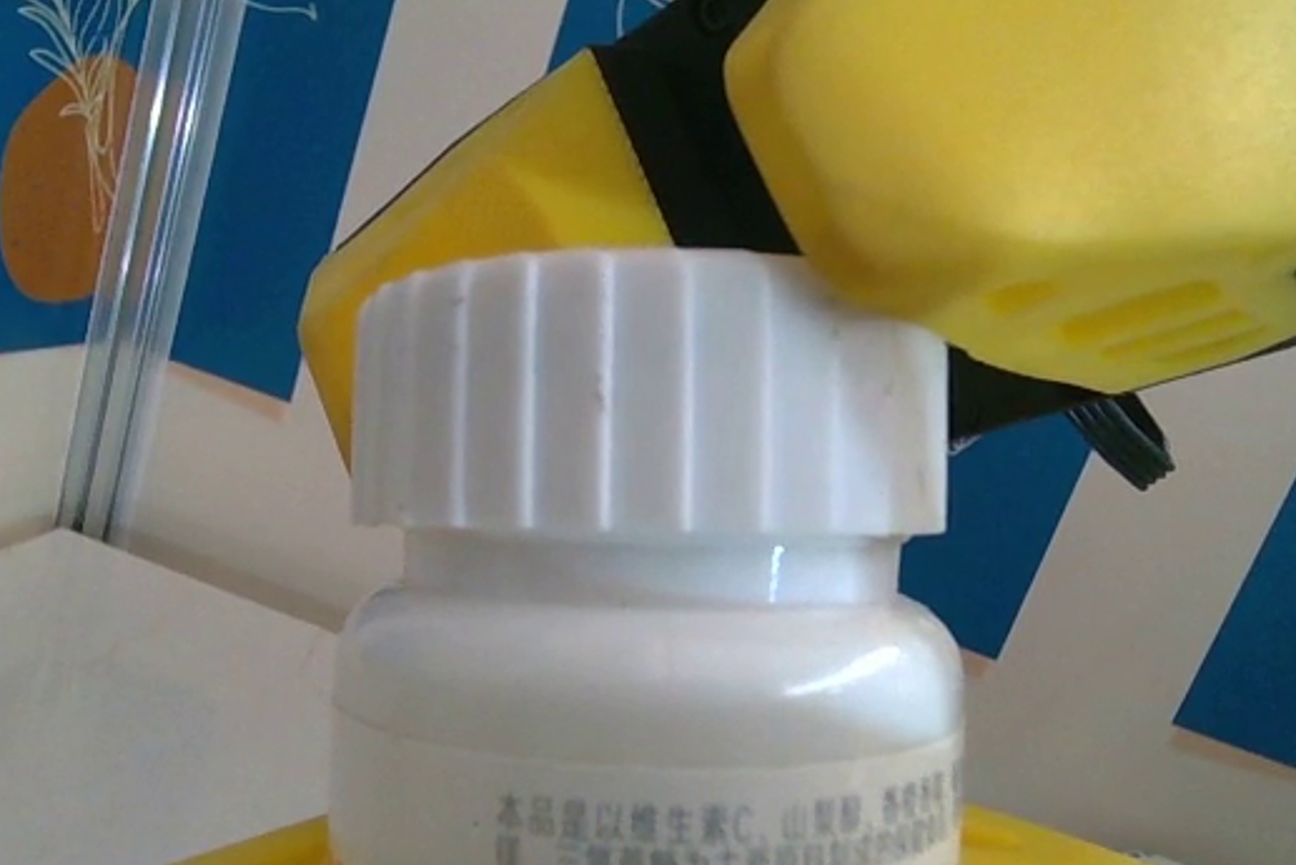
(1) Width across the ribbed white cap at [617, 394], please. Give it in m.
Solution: approx. 0.015 m
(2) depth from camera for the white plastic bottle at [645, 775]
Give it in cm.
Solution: approx. 4.9 cm
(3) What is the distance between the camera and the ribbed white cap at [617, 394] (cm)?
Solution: approx. 5.1 cm
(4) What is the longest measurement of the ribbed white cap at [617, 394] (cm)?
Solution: approx. 3.7 cm
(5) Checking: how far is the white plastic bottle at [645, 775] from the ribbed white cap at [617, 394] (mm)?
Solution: approx. 19 mm
